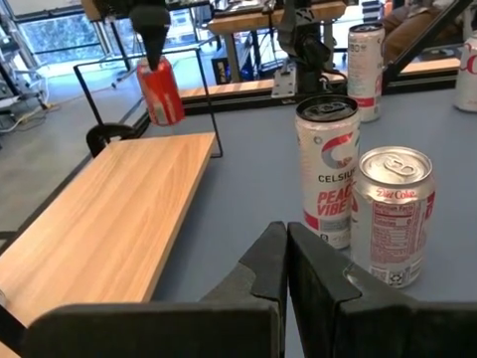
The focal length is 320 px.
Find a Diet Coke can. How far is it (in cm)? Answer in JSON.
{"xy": [395, 188], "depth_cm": 23.9}
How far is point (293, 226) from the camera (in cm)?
10.3
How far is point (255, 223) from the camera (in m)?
0.411
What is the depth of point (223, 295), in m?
0.060
